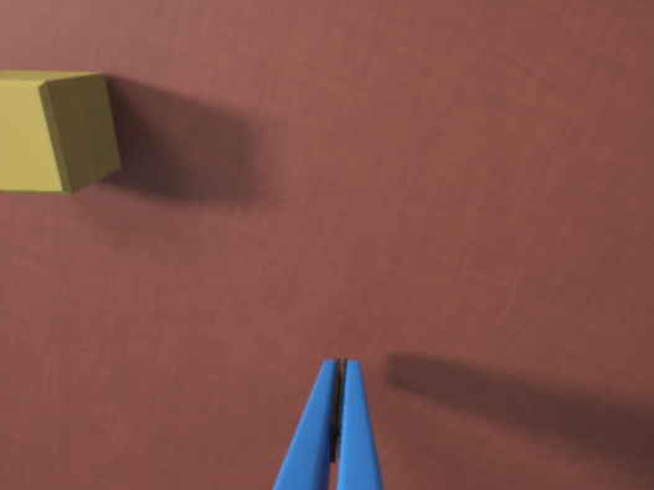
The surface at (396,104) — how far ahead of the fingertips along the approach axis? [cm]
approx. 1.2 cm

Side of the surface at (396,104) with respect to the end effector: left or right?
right

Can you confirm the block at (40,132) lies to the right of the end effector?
no

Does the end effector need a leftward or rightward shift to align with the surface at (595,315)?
right

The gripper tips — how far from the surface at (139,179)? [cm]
approx. 10.1 cm

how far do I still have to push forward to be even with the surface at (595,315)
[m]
approx. 0.015 m

